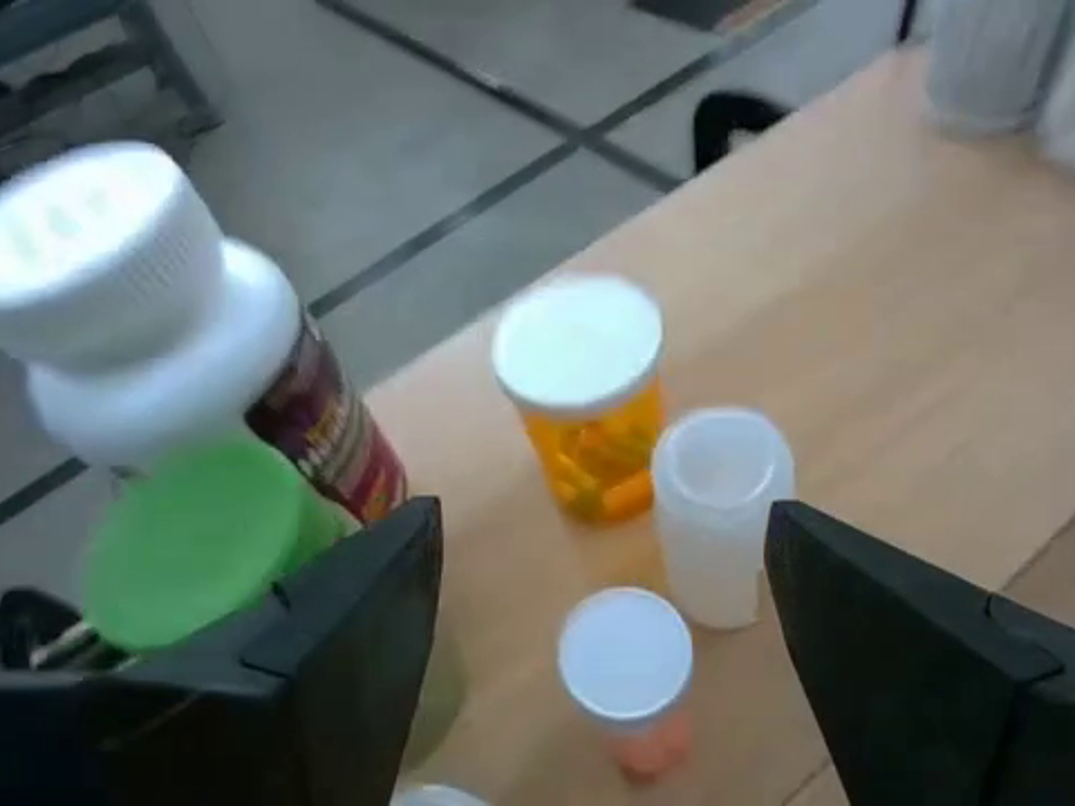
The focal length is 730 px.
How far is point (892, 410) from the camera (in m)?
0.234
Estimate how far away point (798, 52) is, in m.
2.073
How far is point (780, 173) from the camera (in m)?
0.315
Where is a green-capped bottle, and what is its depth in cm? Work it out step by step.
Pixel: (193, 549)
Edge pixels: (83, 598), (303, 478)
Span in the image = sqrt((303 - 83)**2 + (598 - 478)**2) = 251 px
Physical span ~ 4.2 cm
Depth = focal length * physical span / span in the image = 730 * 4.2 / 251 = 12.2 cm
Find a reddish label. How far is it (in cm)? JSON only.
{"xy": [343, 430], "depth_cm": 19.0}
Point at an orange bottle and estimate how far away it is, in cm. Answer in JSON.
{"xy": [583, 404], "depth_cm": 17.3}
